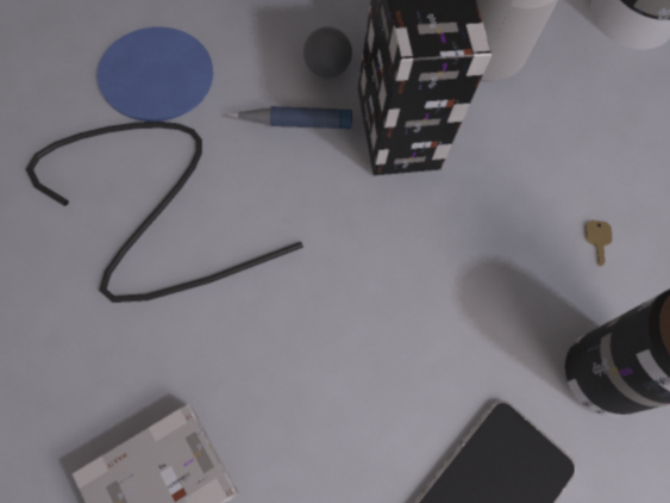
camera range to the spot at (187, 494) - 15.4 inches
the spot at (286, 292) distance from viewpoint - 18.7 inches
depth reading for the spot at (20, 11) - 22.1 inches
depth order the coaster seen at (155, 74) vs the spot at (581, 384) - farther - the coaster seen at (155, 74)
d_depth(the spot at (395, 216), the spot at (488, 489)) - 3.3 inches
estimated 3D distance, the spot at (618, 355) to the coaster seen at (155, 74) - 17.3 inches
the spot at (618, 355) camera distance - 15.0 inches
